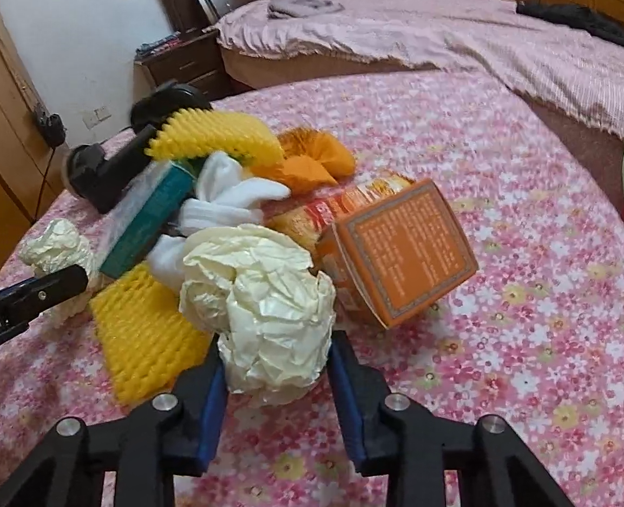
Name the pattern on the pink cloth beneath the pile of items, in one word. Floral
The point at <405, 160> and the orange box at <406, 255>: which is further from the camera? point at <405, 160>
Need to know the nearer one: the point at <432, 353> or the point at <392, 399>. point at <392, 399>
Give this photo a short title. Gripper grasping a crumpled ball
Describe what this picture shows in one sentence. A black gripper holds a crumpled cream-coloured ball in front of a pile of assorted items, including an orange box and yellow netted foam, on a pink flowery surface in a room with a bed behind.
